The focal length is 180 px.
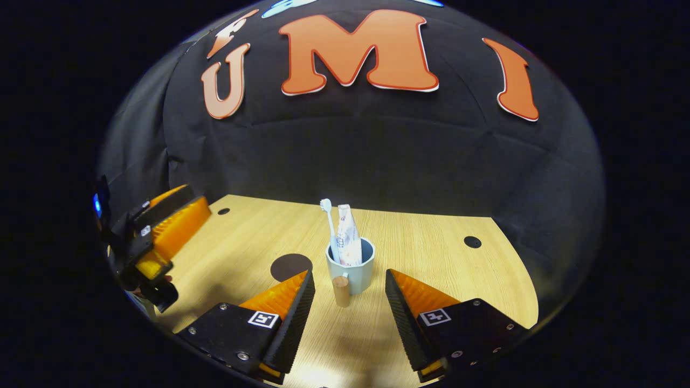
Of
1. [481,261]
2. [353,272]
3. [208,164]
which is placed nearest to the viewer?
[353,272]

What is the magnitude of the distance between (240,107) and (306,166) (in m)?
0.330

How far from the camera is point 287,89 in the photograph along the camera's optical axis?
35.1 cm

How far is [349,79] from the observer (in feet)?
1.004

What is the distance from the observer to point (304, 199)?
0.605 m

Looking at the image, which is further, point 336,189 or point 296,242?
point 336,189

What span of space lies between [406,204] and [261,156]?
50.6cm

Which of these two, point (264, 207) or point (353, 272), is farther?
point (264, 207)

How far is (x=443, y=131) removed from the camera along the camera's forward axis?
1.095ft

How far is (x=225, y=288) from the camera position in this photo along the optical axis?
0.264 meters

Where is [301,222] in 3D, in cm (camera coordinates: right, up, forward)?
(-13.7, -8.2, 51.3)

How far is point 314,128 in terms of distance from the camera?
41.9cm

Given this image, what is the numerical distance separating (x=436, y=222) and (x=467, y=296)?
288 millimetres

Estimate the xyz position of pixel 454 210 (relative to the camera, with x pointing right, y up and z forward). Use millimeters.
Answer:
(342, -42, 472)

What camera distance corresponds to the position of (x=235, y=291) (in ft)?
0.858

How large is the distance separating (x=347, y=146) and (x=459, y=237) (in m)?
0.419

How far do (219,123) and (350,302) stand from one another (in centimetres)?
75.2

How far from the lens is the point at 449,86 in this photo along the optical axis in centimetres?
25.1

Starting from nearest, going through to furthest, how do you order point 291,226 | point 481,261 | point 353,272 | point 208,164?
point 353,272, point 481,261, point 291,226, point 208,164

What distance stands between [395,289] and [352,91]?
1.375 feet

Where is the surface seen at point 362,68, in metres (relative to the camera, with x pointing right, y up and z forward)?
(0.037, 0.328, 0.281)

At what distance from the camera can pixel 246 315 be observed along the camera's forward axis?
6.0 cm

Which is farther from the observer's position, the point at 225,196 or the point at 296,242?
the point at 225,196
